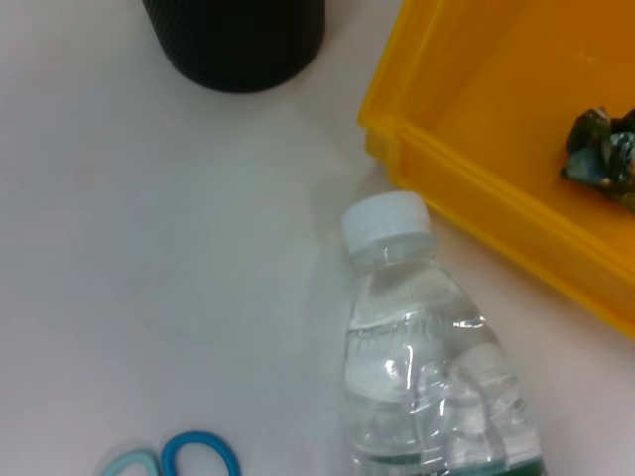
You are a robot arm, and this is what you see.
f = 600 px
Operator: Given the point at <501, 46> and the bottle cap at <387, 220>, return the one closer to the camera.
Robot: Should be the bottle cap at <387, 220>.
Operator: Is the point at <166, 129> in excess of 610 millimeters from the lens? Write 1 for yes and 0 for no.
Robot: 0
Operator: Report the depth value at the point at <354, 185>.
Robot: It's 263 millimeters away.
